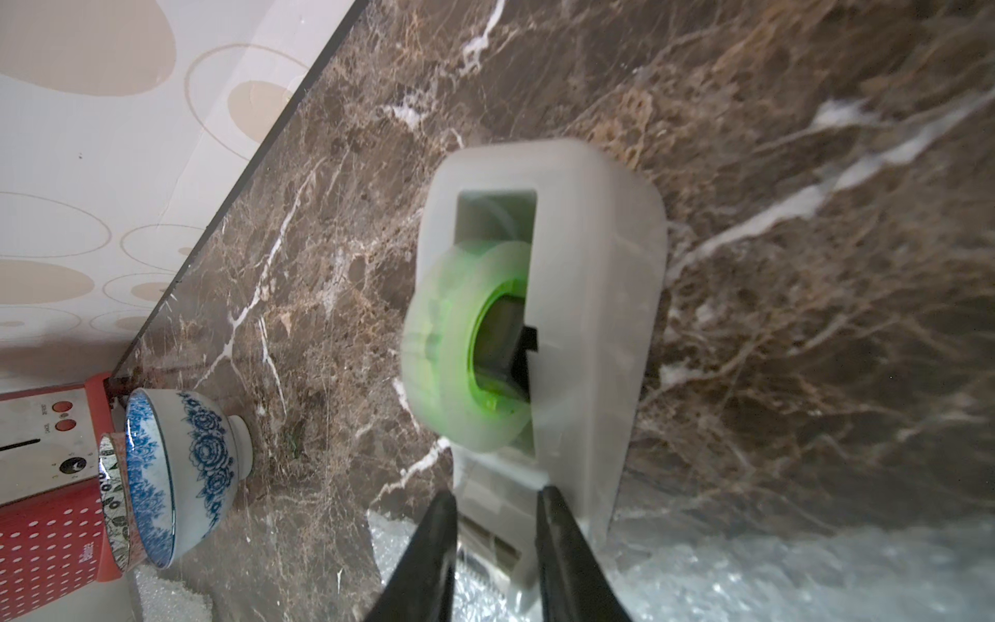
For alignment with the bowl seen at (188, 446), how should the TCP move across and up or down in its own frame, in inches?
7.9 in to the left, 3.4 in down

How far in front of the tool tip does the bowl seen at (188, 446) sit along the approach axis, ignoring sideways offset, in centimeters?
~10.0 cm

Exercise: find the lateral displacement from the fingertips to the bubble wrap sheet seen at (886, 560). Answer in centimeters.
8.9 cm to the right

